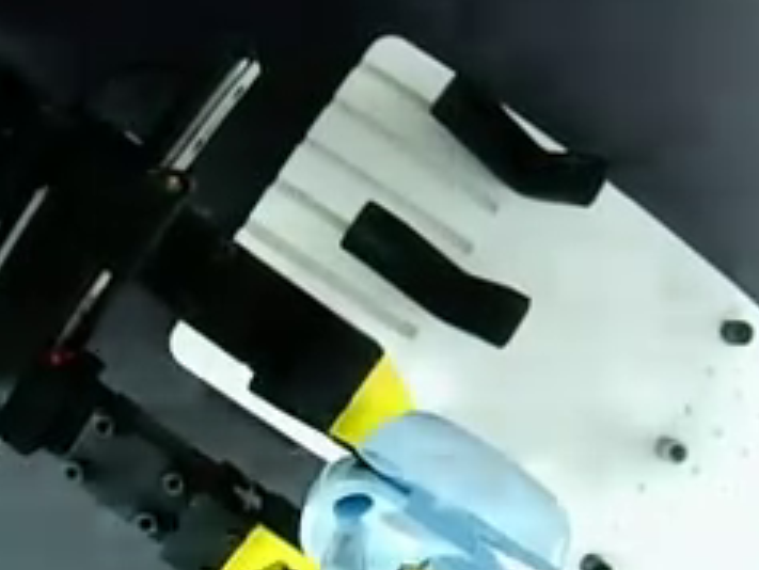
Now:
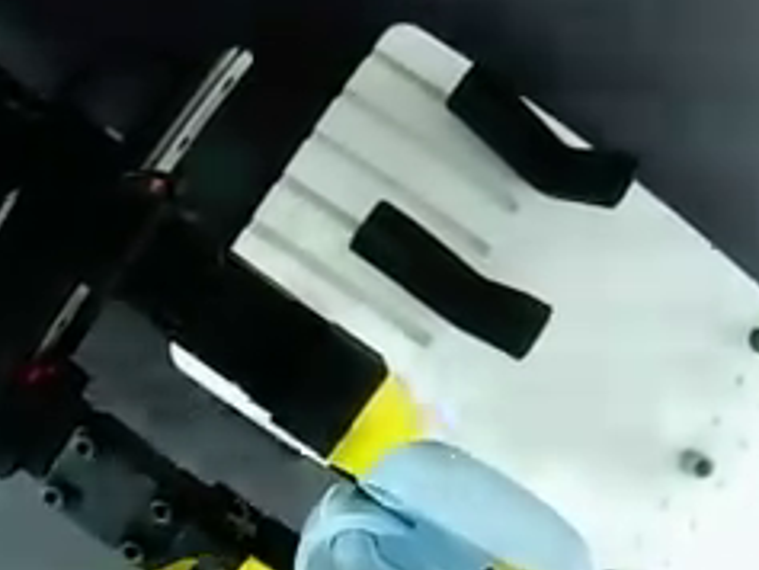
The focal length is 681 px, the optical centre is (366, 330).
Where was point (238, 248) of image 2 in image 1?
[241, 242]
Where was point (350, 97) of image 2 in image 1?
[340, 105]
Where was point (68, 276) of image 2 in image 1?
[94, 265]
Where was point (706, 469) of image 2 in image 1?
[681, 454]
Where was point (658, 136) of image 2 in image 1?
[631, 141]
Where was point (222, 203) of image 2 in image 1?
[224, 201]
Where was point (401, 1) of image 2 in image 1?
[388, 14]
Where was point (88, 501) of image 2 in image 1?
[106, 476]
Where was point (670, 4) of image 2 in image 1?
[644, 16]
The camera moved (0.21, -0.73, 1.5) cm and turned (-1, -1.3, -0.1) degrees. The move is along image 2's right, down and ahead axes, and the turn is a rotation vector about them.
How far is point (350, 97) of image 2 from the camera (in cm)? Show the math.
Match in image 1: (340, 105)
Lens distortion: too large to triangulate
Estimated depth ≈ 24.5 cm
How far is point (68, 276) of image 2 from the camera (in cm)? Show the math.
Match in image 1: (94, 265)
Lens distortion: too large to triangulate
Estimated depth ≈ 11.9 cm
